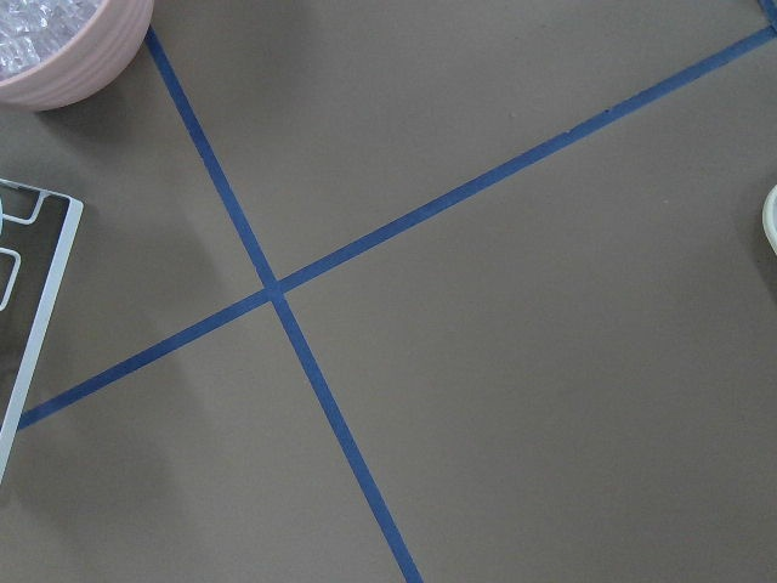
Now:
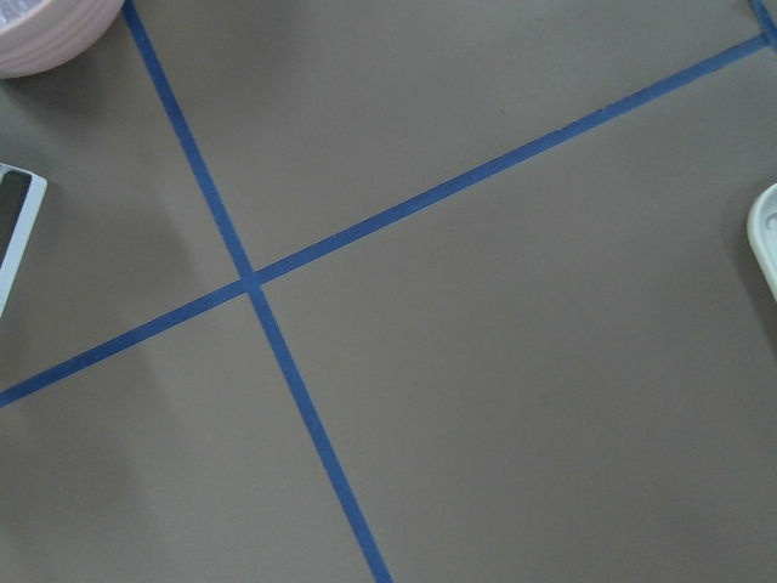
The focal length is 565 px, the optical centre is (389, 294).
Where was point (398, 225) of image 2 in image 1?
[412, 231]
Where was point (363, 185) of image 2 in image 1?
[377, 194]
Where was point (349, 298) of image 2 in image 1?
[367, 303]
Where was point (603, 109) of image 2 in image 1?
[610, 109]
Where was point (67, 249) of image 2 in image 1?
[103, 266]
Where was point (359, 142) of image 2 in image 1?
[373, 153]
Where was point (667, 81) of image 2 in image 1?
[673, 78]
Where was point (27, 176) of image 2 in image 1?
[65, 200]
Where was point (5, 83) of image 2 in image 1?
[42, 115]
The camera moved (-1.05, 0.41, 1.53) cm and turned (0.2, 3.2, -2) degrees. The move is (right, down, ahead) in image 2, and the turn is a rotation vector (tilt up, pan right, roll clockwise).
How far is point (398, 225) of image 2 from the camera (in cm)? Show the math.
Same point in image 1: (412, 231)
Lens distortion: small
With the camera's turn undone = (412, 231) rotated by (-0.2, -3.2, 2) degrees = (383, 233)
Shift in x = 383 - 398 = -15 px
Pixels from centre = 383 - 389 = -6 px
Depth = (focal length · move right - pixels from centre · move ahead) / shift = (565 · (-1.05) - (-6) · 1.53) / (-15) = (-593.25 - (-9.18)) / (-15) = -584.07 / (-15) = 38.9 cm
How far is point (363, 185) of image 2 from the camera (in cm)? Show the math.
Same point in image 1: (377, 194)
Lens distortion: small
With the camera's turn undone = (377, 194) rotated by (-0.2, -3.2, 2) degrees = (349, 195)
Shift in x = 349 - 363 = -14 px
Pixels from centre = 349 - 389 = -40 px
Depth = (focal length · move right - pixels from centre · move ahead) / shift = (565 · (-1.05) - (-40) · 1.53) / (-14) = (-593.25 - (-61.2)) / (-14) = -532.05 / (-14) = 38.0 cm
